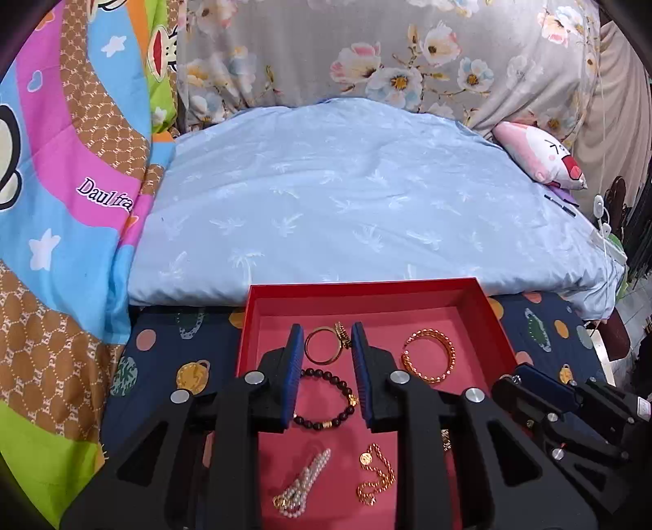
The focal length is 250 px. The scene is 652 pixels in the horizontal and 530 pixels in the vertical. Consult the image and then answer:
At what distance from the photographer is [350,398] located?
19.4 cm

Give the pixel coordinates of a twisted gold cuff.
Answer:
(430, 355)

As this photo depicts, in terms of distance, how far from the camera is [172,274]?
0.243m

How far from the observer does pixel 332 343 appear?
0.238 metres

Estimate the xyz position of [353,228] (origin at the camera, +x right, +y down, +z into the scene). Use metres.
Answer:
(0.034, -0.046, 0.316)

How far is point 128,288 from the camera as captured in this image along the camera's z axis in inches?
8.88

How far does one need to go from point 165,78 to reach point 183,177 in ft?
1.409

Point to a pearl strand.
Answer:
(304, 487)

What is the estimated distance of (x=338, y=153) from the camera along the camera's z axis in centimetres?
51.0

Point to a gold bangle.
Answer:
(322, 347)

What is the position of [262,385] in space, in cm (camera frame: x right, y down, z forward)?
(-2.1, 3.9, 7.4)

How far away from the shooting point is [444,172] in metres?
0.501

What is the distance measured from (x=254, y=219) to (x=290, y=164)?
7.38 inches

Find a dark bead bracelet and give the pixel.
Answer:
[326, 398]

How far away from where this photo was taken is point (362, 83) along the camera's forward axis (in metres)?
0.736

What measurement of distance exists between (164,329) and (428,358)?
290mm

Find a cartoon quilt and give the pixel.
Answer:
(61,204)

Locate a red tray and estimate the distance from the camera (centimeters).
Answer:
[485, 310], 22.1 centimeters

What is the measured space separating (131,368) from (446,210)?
1.604 ft

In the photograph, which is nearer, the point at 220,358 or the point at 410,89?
the point at 220,358

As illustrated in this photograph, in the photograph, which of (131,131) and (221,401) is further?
(131,131)

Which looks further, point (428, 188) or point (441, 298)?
point (428, 188)

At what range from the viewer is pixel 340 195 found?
0.372 metres
